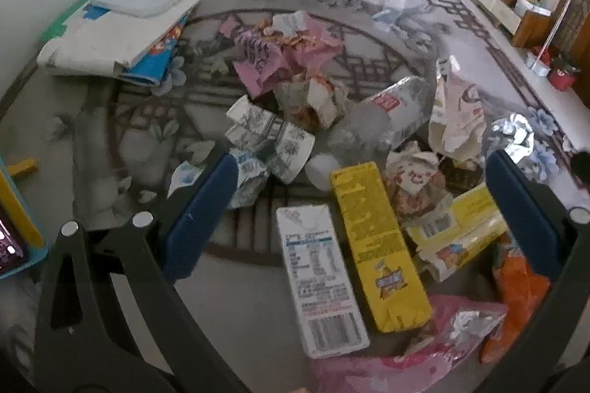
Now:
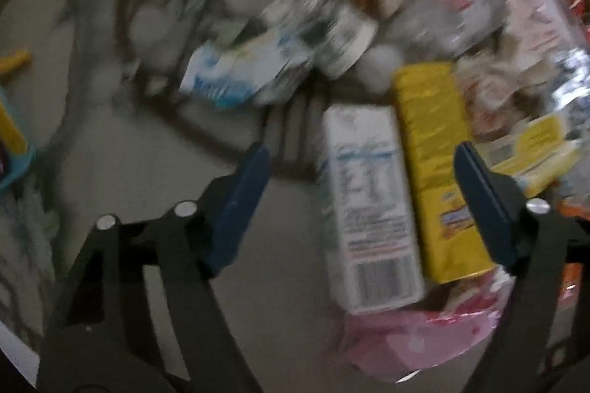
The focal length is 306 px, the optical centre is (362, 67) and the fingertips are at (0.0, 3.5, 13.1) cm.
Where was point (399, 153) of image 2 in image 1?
[336, 237]
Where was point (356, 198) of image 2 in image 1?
[304, 272]
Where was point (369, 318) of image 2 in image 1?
[327, 362]
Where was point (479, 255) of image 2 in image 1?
[413, 309]
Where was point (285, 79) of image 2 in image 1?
[248, 187]
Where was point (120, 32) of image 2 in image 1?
[112, 150]
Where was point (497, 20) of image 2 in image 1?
[428, 109]
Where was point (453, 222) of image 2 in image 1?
[387, 285]
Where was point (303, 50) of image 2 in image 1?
[260, 163]
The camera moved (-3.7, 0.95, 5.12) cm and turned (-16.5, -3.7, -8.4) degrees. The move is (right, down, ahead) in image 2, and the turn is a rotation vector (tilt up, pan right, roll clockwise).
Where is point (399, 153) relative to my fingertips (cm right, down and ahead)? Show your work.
Same point in image 1: (336, 237)
Lens distortion: too large to triangulate
Depth by eye: about 15.8 cm
Right of the camera: about 1.9 cm
Down from the camera: about 4.6 cm
From the fingertips = (right, down, depth) - fingertips = (1.9, 4.6, 15.8) - (0.0, 3.5, 13.1) = (1.9, 1.1, 2.7) cm
Would closing now pinch that exact spot? no
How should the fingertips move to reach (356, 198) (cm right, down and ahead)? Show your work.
Same point in image 1: (304, 272)
Lens distortion: too large to triangulate
Depth by eye: about 13.8 cm
Right of the camera: about -0.3 cm
Down from the camera: about 6.3 cm
From the fingertips = (right, down, depth) - fingertips = (-0.3, 6.3, 13.8) - (0.0, 3.5, 13.1) = (-0.3, 2.8, 0.7) cm
Would closing now pinch that exact spot? no
